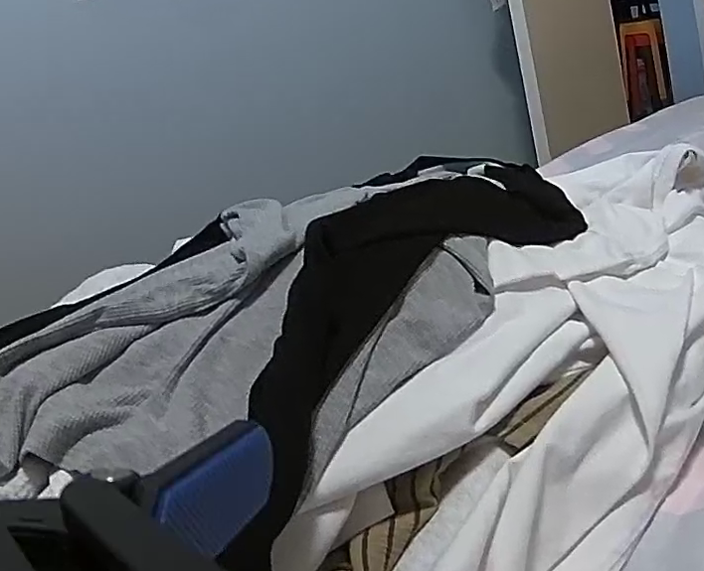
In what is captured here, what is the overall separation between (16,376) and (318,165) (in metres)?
1.469

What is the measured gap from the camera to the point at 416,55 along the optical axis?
192.6 centimetres

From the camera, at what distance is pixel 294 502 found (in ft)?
0.956

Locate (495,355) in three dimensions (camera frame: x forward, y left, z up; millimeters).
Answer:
(386, -75, -37)

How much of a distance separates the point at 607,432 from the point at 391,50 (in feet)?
5.487

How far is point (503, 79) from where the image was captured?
2133 mm

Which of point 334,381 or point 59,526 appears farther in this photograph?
point 334,381

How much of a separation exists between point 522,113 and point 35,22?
1.455m

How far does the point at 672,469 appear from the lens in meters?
0.345

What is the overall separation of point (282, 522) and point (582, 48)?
2.295 meters

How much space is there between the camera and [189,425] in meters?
0.322

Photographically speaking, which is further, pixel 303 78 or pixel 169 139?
pixel 303 78

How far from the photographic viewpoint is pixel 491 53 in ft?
6.883

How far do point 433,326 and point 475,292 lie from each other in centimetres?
4.4

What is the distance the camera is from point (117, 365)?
37.0cm

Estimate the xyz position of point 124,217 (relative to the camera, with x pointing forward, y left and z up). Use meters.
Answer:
(1.505, 0.478, 0.134)

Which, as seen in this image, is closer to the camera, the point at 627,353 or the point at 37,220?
the point at 627,353

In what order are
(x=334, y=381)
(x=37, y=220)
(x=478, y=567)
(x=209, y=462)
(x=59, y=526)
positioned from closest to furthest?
(x=59, y=526), (x=209, y=462), (x=478, y=567), (x=334, y=381), (x=37, y=220)

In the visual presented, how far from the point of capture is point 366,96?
1.846 metres

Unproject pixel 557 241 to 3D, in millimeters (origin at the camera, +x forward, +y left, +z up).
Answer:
(480, -135, 29)

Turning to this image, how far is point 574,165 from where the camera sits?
110.1cm

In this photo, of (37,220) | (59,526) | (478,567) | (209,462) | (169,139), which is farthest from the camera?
(169,139)

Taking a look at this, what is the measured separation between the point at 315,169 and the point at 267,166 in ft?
0.442
